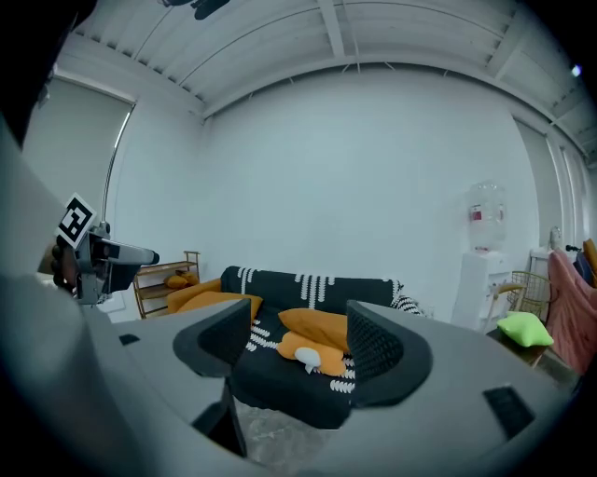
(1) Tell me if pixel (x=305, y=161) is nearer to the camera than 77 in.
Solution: Yep
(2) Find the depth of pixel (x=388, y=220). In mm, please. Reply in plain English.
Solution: Measured from the camera, pixel (x=388, y=220) is 889 mm away.
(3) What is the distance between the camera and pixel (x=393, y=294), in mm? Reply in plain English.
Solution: From the lens, pixel (x=393, y=294) is about 801 mm away.
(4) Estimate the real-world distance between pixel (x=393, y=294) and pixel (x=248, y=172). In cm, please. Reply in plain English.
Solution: Going straight from pixel (x=393, y=294) to pixel (x=248, y=172) covers 159 cm.
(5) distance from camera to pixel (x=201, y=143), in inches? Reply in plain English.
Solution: Pixel (x=201, y=143) has a depth from the camera of 60 in.
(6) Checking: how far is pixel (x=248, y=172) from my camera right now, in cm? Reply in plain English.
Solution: From where the picture was taken, pixel (x=248, y=172) is about 128 cm away.
